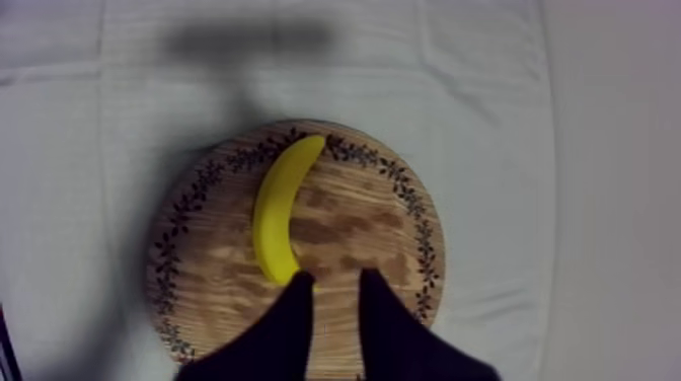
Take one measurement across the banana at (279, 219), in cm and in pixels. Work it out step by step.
True span ≈ 12.2 cm
Opposite edges: (268, 277), (296, 140)
Span in the image = √((296 - 268)² + (277 - 140)²) = 140 px
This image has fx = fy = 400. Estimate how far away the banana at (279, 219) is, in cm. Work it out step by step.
Depth = focal length × true span / span in the image = 400 × 12.2 / 140 = 34.9 cm
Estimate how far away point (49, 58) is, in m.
0.269
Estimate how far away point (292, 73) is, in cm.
35.7
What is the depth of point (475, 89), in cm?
43.1
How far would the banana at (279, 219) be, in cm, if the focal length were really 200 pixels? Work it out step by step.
Depth = focal length × true span / span in the image = 200 × 12.2 / 140 = 17.4 cm
